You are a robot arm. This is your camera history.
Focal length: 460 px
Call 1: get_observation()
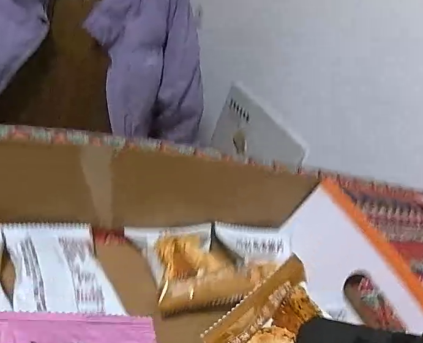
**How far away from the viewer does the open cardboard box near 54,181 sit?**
0.263 meters

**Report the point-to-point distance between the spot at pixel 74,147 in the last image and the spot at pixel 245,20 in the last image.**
1.242 meters

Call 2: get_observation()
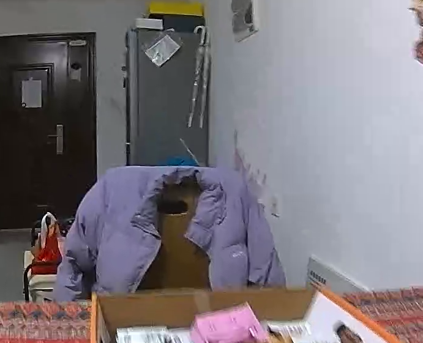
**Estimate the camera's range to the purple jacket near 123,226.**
1.276 meters

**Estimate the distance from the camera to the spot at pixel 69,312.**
0.643 meters

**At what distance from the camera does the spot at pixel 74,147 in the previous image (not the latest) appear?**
0.259 meters

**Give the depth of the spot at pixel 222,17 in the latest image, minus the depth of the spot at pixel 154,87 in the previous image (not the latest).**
1.801 meters

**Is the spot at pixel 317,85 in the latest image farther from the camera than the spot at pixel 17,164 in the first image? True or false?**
true

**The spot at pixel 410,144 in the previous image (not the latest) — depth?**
0.846 meters

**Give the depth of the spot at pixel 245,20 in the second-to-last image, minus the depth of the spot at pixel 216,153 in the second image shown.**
-1.617 meters

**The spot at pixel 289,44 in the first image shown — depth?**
1.204 meters

